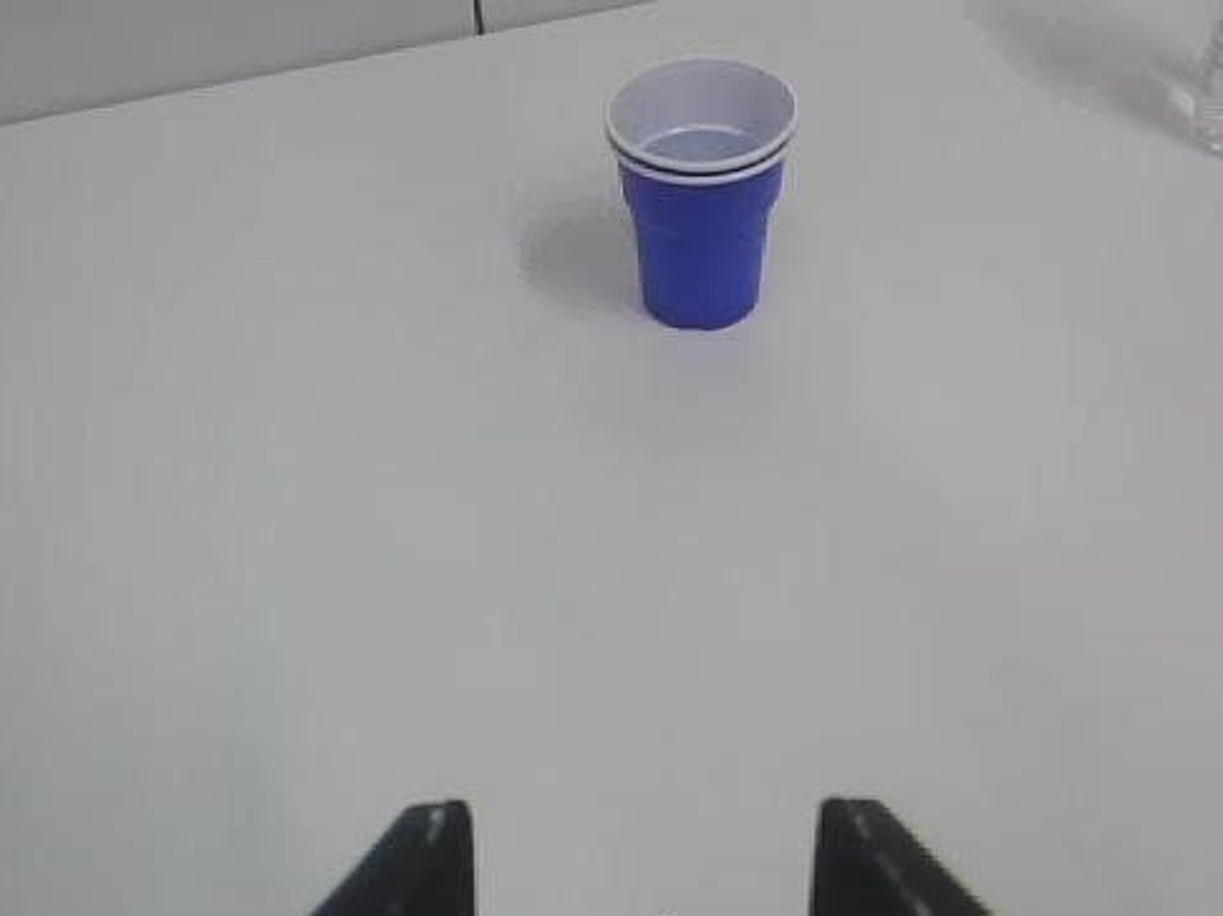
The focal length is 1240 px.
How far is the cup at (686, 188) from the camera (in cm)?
48.1
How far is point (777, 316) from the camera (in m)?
0.523
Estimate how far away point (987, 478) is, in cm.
46.0
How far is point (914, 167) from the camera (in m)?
0.581
